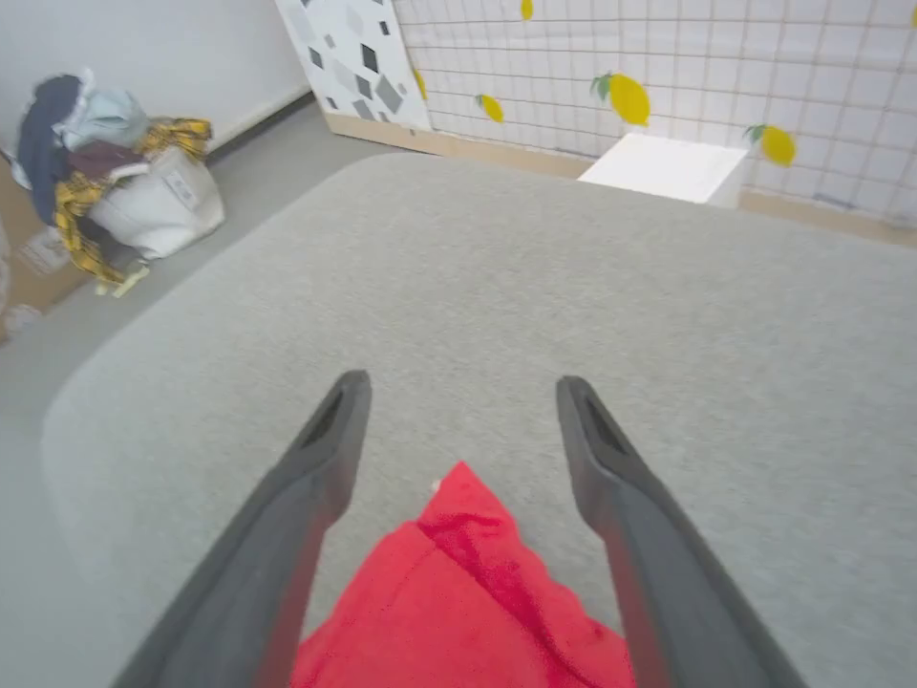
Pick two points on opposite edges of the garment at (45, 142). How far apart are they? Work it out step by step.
Real size ≈ 45.3 cm
Opposite edges: (36, 213), (54, 77)
Size in pixels = √((54 - 36)² + (213 - 77)²) = 137 px
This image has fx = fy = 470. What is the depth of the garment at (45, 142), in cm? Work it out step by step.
Distance from the camera = focal length × real size / size in pixels = 470 × 45.3 / 137 = 155.4 cm
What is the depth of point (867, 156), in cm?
65.7
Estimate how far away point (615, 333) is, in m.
0.30
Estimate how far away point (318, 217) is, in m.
0.53
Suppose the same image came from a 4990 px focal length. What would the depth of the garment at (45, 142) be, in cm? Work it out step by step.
Distance from the camera = focal length × real size / size in pixels = 4990 × 45.3 / 137 = 1650.0 cm
